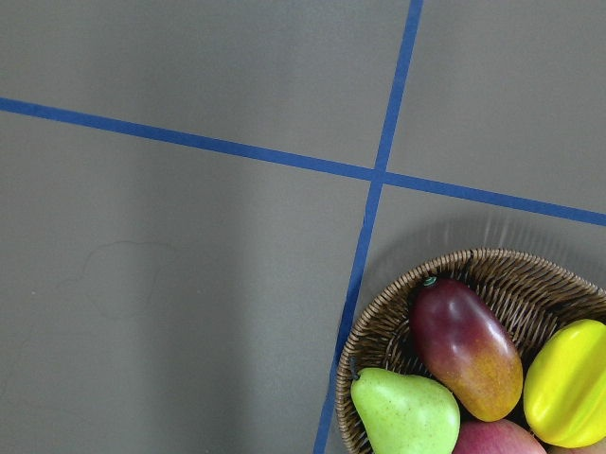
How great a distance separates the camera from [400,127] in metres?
0.357

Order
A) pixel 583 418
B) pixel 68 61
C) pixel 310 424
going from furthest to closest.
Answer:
pixel 310 424 → pixel 68 61 → pixel 583 418

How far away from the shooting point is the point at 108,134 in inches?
13.95

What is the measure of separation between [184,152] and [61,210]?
4.48 inches

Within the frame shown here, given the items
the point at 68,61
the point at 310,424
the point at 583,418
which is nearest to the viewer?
the point at 583,418

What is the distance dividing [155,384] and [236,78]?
0.892 feet

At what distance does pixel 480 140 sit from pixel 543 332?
0.175 m

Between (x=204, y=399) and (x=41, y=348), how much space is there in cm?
14.9

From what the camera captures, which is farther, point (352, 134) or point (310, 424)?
point (310, 424)

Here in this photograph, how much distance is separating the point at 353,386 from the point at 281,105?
9.05 inches

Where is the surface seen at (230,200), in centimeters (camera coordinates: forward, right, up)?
(36.4, -6.1, 2.0)

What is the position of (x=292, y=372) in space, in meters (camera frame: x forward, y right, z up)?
(0.386, -0.010, -0.130)

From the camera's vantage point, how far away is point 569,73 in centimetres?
35.3

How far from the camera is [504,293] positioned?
36.7 centimetres

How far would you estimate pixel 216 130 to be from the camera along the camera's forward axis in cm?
35.5

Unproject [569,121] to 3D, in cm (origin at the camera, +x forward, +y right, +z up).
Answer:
(35.8, 21.9, 8.6)

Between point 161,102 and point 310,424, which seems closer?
point 161,102

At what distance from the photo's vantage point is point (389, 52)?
349 millimetres

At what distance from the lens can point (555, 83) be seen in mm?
354

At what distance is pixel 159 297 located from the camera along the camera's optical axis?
374mm

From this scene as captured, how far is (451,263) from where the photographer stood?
33.8 centimetres

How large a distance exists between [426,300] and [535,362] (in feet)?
0.341

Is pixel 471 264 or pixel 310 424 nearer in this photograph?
pixel 471 264
